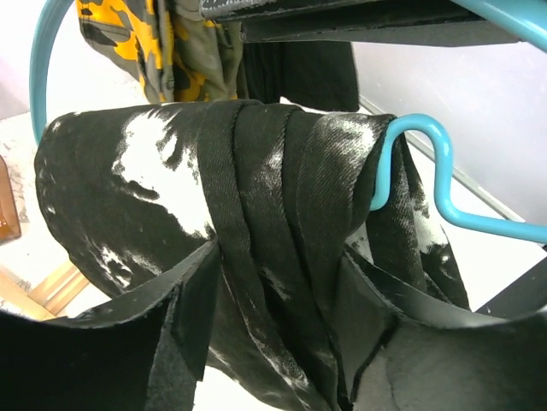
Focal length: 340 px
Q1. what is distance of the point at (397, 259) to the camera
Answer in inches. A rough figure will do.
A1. 5 inches

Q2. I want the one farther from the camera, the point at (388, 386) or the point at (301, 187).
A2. The point at (301, 187)

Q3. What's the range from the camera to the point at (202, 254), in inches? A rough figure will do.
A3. 5 inches

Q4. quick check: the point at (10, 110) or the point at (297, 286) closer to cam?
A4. The point at (297, 286)

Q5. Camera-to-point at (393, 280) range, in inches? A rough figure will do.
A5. 4 inches

